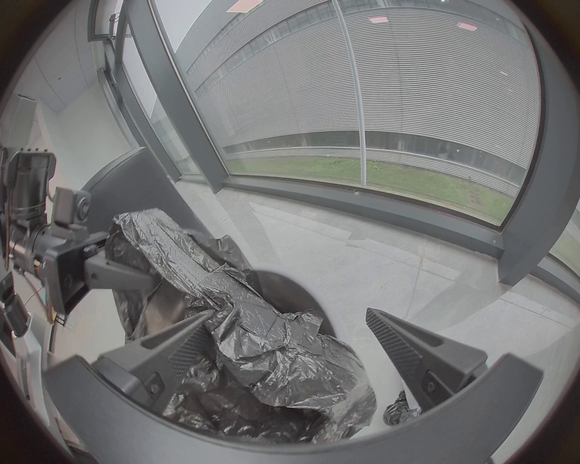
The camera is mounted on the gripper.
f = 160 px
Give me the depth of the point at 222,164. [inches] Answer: 38.6 inches
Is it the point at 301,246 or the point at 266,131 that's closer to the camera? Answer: The point at 301,246
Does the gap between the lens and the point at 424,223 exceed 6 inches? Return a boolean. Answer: True
